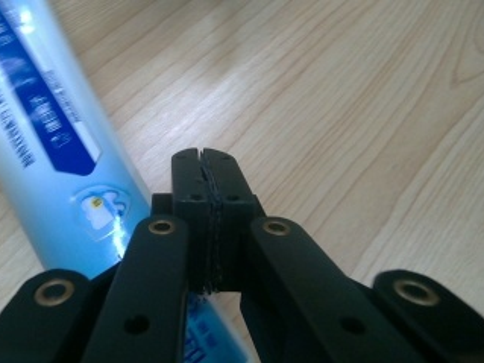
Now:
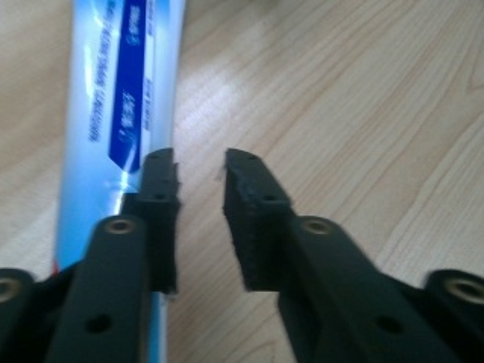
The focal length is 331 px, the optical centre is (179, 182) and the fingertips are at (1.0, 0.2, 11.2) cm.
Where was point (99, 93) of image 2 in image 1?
[3, 114]
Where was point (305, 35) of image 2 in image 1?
[262, 28]
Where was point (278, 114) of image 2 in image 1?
[228, 120]
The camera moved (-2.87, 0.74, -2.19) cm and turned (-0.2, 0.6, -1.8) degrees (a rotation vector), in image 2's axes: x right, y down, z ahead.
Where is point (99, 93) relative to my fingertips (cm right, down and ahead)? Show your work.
Match in image 1: (3, 114)
Lens distortion: small
With the camera's turn undone = (3, 114) rotated by (0.2, -0.6, 1.8) degrees = (1, 107)
Shift in x = 1 - 99 = -98 px
Pixels from centre = 1 - 179 = -178 px
Depth = (focal length · move right - pixels from centre · move ahead) / shift = (331 · (-2.87) - (-178) · (-2.19)) / (-98) = (-949.97 - 389.82) / (-98) = -1339.79 / (-98) = 13.7 cm
Right of the camera = (x - centre x) · depth / focal length = (99 - 179) · 13.7 / 331 = -3.3 cm
Down from the camera = (y - centre y) · depth / focal length = (93 - 182) · 13.7 / 331 = -3.7 cm
From the fingertips = (right, down, depth) - fingertips = (-3.3, -3.7, 13.7) - (1.0, 0.2, 11.2) = (-4.3, -3.9, 2.5) cm
Between the fingers? no
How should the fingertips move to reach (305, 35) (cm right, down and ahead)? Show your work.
Match in image 1: (262, 28)
Lens distortion: small
With the camera's turn undone = (262, 28) rotated by (0.2, -0.6, 1.8) degrees = (263, 30)
Shift in x = 263 - 305 = -42 px
Pixels from centre = 263 - 179 = 84 px
Depth = (focal length · move right - pixels from centre · move ahead) / shift = (331 · (-2.87) - 84 · (-2.19)) / (-42) = (-949.97 - (-183.96)) / (-42) = -766.01 / (-42) = 18.2 cm
Right of the camera = (x - centre x) · depth / focal length = (305 - 179) · 18.2 / 331 = 6.9 cm
Down from the camera = (y - centre y) · depth / focal length = (35 - 182) · 18.2 / 331 = -8.1 cm
From the fingertips = (right, down, depth) - fingertips = (6.9, -8.1, 18.2) - (1.0, 0.2, 11.2) = (5.9, -8.3, 7.0) cm
Between the fingers? no
